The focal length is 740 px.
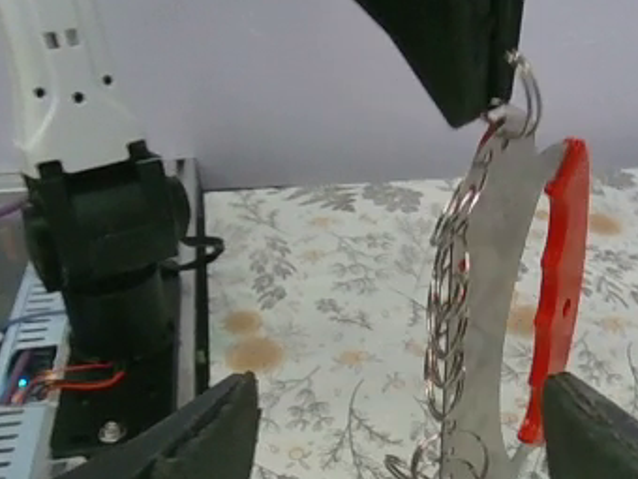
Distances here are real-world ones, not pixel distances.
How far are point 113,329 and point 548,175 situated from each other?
0.347 metres

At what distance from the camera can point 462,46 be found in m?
0.162

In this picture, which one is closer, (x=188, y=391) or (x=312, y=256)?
(x=188, y=391)

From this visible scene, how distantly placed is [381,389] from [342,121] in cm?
37.5

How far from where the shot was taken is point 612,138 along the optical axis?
82.8 cm

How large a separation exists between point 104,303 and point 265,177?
0.363m

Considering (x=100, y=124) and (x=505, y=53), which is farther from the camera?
(x=100, y=124)

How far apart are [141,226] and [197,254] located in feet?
0.600

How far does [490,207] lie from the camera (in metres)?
0.177

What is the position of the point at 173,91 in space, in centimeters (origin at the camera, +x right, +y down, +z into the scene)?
(-13.9, -14.3, 75.0)

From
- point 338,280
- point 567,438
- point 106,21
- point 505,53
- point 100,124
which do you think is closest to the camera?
point 567,438

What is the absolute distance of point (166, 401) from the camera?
465 millimetres

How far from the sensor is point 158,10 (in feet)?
2.331

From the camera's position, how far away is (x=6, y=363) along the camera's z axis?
514mm

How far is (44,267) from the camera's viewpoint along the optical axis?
43.9 centimetres

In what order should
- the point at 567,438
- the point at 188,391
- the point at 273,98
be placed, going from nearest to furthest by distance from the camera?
the point at 567,438
the point at 188,391
the point at 273,98

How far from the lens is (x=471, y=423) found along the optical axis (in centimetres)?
18.6

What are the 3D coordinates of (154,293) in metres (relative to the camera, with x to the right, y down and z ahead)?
(-0.105, 0.036, 0.487)

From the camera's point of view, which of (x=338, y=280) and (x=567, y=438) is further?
(x=338, y=280)

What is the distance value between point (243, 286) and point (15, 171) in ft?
0.999

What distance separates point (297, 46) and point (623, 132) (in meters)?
0.386

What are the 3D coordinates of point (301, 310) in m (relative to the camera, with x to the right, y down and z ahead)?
(-0.013, 0.054, 0.559)

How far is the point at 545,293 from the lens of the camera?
218mm
